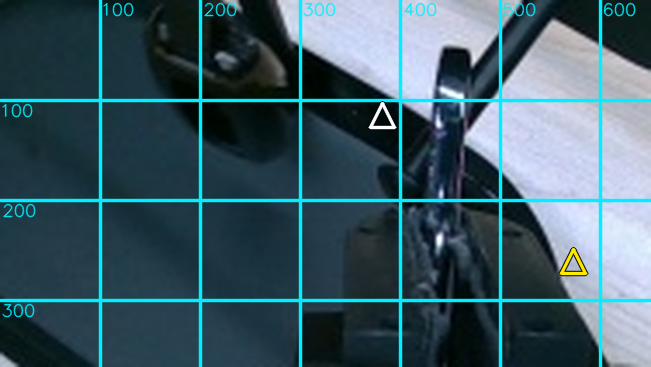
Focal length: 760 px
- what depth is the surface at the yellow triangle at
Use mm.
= 284
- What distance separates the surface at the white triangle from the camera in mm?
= 294
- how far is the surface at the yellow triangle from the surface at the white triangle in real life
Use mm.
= 93
